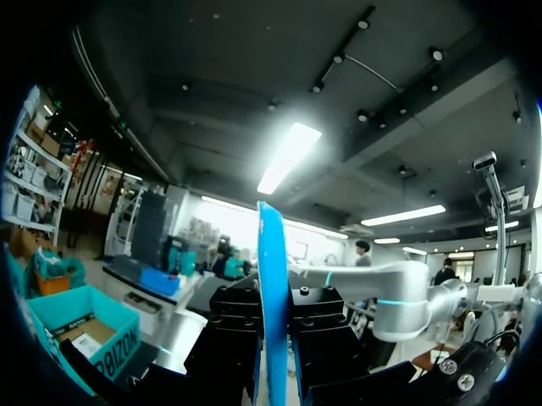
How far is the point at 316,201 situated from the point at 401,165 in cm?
254.4

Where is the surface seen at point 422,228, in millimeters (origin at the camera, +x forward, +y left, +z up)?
(4001, -4324, -612)

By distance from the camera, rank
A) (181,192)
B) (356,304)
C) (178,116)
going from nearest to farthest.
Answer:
1. (356,304)
2. (178,116)
3. (181,192)

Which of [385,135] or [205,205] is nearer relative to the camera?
[385,135]

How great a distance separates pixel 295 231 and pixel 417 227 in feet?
12.42

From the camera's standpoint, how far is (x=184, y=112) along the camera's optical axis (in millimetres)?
2514

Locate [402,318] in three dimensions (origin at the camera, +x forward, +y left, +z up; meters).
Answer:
(0.238, -0.251, -0.219)

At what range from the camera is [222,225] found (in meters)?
5.17

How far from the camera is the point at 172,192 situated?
16.086 feet

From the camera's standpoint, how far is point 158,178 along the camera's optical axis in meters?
4.59

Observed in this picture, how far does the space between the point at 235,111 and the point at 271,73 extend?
958 mm

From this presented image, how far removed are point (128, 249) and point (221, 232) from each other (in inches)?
110.49

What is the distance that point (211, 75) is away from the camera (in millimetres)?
1782

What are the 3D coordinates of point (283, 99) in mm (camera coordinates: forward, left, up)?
(2025, -89, 1416)

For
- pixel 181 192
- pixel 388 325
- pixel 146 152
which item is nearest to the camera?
pixel 388 325

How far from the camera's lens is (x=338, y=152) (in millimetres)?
2683

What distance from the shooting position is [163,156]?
3.51m

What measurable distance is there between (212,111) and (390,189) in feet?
11.39

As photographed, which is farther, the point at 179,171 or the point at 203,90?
the point at 179,171

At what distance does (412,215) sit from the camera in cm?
276.5

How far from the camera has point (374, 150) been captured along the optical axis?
1921 mm

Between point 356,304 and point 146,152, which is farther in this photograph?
point 146,152

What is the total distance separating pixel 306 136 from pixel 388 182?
6.798 ft
